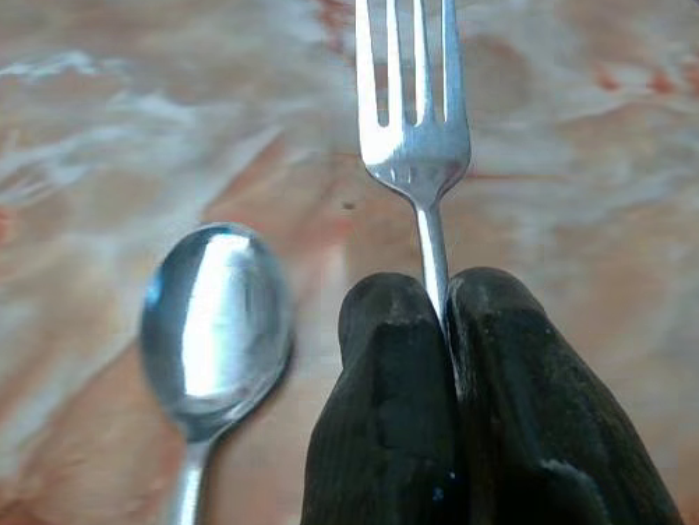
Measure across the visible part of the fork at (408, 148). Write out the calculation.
Physical size ~ 2.6 cm
Edges: (361, 151), (468, 146)
Size in pixels = sqrt((468 - 361)**2 + (151 - 146)**2) = 107 px
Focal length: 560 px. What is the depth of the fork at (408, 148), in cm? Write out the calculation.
Depth = focal length * physical size / size in pixels = 560 * 2.6 / 107 = 13.6 cm
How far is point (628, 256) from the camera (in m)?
0.181
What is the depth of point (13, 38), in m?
0.267
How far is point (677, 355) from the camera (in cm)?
15.8
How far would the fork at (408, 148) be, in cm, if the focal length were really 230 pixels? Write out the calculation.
Depth = focal length * physical size / size in pixels = 230 * 2.6 / 107 = 5.6 cm
